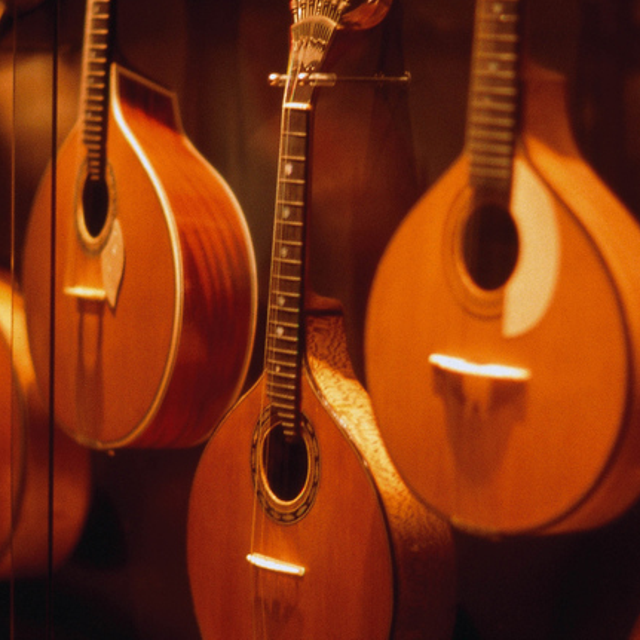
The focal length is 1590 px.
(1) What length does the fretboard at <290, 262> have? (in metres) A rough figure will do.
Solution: 0.33 metres.
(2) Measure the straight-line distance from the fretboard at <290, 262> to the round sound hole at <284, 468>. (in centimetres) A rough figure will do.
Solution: Best guess: 20 centimetres.
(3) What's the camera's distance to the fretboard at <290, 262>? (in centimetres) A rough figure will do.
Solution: Depth: 152 centimetres.
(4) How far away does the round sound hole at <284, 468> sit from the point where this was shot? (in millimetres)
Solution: Approximately 1515 millimetres.
